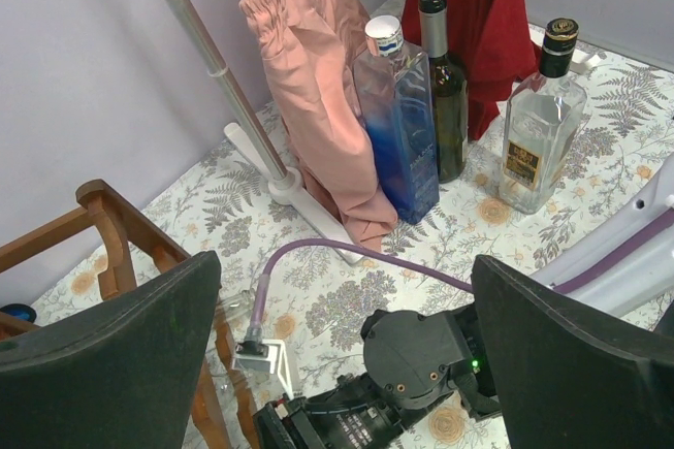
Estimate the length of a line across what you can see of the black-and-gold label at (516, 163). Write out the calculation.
Actual size: about 4.3 cm
Opposite edges: (504, 156), (536, 174)
Apparent size = sqrt((536 - 504)^2 + (174 - 156)^2) = 37 px
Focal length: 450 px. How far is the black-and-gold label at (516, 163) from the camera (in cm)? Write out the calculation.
Distance from the camera = focal length * actual size / apparent size = 450 * 4.3 / 37 = 52.3 cm
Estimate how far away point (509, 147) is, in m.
0.537
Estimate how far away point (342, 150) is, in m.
0.460
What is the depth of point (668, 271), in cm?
25.0
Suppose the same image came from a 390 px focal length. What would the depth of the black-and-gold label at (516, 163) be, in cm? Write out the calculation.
Distance from the camera = focal length * actual size / apparent size = 390 * 4.3 / 37 = 45.3 cm
